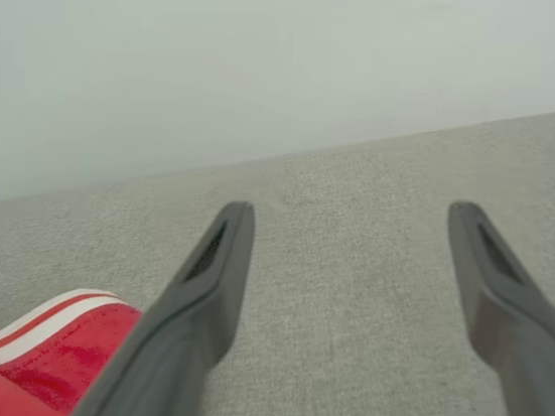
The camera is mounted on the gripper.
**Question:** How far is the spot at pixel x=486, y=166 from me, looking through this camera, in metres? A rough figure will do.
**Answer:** 0.34

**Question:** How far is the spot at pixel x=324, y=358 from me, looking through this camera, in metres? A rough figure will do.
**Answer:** 0.23

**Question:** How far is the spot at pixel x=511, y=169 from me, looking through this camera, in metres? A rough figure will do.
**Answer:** 0.33

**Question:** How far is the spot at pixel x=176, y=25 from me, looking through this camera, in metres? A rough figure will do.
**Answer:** 0.54

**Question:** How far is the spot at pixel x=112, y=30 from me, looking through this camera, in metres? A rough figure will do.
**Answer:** 0.54

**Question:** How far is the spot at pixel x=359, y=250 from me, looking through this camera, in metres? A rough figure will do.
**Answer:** 0.28

